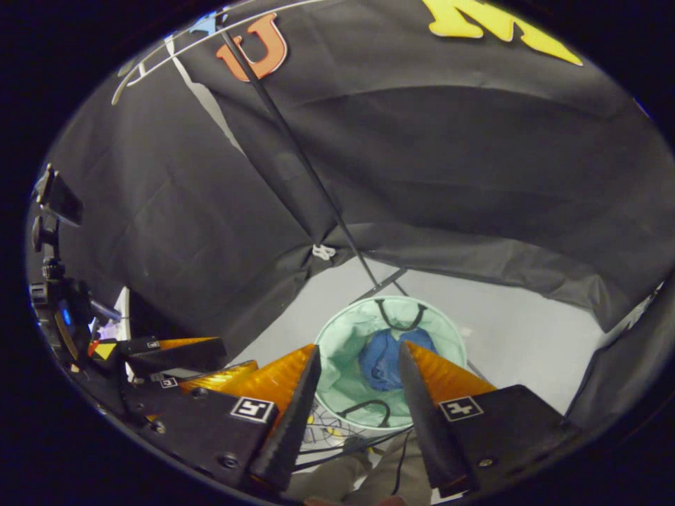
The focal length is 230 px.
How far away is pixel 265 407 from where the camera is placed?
62mm

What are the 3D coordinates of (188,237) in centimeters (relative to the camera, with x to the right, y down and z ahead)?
(-63.4, -7.6, 79.1)

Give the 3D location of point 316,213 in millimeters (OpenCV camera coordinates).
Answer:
(-91, -190, 947)

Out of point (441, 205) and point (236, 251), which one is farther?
point (236, 251)

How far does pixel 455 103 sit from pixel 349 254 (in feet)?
2.708

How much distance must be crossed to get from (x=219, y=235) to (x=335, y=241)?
19.58 inches

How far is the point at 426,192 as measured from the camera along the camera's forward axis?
64.9 cm

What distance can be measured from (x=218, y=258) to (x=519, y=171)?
117.1 cm

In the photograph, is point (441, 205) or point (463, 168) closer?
point (463, 168)

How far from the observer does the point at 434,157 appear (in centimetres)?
50.8

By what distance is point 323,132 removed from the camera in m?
0.580

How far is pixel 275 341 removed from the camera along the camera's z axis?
121.1cm

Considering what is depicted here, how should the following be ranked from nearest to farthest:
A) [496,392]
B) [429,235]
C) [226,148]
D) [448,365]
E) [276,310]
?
[496,392], [448,365], [226,148], [429,235], [276,310]

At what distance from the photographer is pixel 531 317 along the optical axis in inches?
23.07

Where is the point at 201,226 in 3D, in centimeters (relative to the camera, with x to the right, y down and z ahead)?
(-53.8, -12.0, 76.0)

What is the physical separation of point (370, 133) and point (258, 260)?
0.769m

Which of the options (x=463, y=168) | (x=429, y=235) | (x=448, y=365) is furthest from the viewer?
(x=429, y=235)

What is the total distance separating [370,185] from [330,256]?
441 millimetres

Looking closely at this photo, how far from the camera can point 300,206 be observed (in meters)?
0.924

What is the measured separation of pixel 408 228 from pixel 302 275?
22.78 inches

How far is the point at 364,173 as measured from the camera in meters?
0.681

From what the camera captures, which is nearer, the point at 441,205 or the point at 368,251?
the point at 441,205

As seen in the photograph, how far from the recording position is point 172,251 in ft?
2.730
